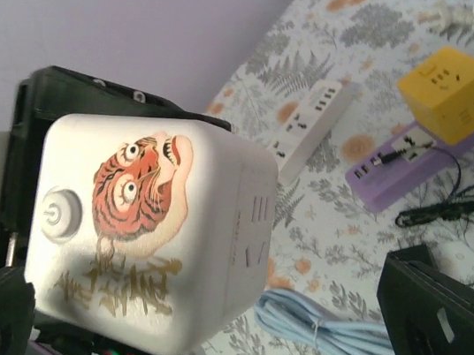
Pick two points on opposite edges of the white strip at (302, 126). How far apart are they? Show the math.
True size ≈ 5.5 cm
Endpoints: (290, 117), (322, 141)
Apparent size = √((322 − 290)² + (141 − 117)²) = 40 px
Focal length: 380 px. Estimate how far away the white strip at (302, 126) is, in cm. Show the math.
Depth = focal length × true size / apparent size = 380 × 5.5 / 40 = 52.2 cm
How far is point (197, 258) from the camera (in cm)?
8.5
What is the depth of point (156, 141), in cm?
9.1
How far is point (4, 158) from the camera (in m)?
0.165
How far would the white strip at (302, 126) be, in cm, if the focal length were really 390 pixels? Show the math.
Depth = focal length × true size / apparent size = 390 × 5.5 / 40 = 53.6 cm
